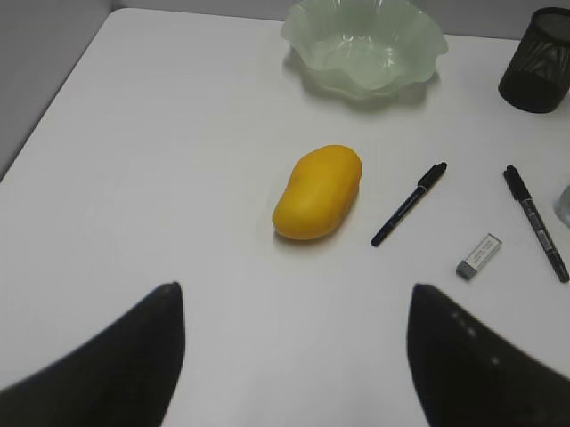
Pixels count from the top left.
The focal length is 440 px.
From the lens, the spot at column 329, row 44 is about 62.0 cm away.
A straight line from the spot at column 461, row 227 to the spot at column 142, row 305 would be 40.0 cm long.
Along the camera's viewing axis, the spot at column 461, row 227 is 44.3 cm out.
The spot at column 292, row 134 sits 51.3 cm from the camera.
